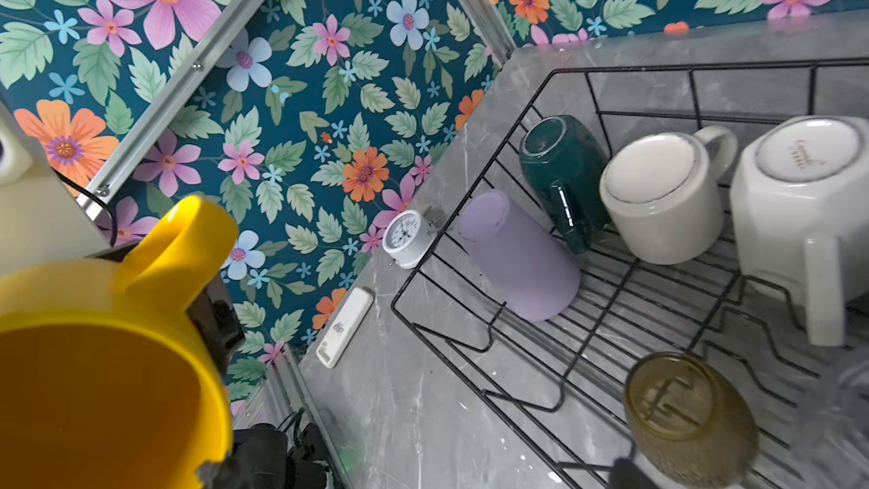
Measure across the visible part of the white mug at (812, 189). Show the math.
Actual size ≈ 12.2 cm
Edges: (792, 305), (825, 116)
Size in pixels = sqrt((825 - 792)^2 + (305 - 116)^2) = 192 px
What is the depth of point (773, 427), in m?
0.283
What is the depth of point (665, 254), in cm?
34.7
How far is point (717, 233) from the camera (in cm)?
33.3
